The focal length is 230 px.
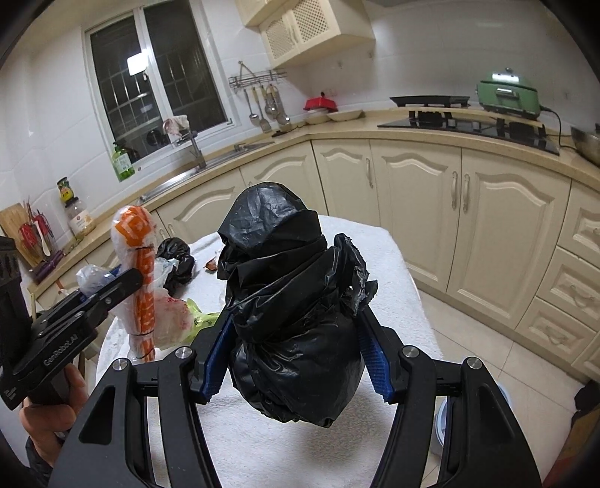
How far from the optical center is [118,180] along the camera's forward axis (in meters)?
1.11

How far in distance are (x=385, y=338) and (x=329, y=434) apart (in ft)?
0.47

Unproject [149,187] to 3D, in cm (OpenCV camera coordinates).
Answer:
(-91.9, -36.9, 122.7)

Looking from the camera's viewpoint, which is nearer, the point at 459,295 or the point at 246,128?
the point at 459,295

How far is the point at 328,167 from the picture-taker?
3.779ft

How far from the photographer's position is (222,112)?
4.648 feet

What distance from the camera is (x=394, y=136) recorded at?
0.73 meters

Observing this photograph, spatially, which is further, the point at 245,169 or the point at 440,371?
the point at 245,169

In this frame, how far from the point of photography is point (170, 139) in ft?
4.25

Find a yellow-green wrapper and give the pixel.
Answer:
(201,320)

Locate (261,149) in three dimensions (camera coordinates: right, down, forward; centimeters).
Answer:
(-15.7, -46.7, 104.2)

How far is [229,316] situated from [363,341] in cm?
6.1

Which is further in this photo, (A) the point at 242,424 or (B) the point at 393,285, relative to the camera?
(B) the point at 393,285

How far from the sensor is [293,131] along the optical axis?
1.39 meters

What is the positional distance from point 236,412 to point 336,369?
173 mm

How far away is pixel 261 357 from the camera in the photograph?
83mm

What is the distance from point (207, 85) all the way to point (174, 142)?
0.49 metres

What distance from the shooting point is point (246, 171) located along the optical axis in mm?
1018
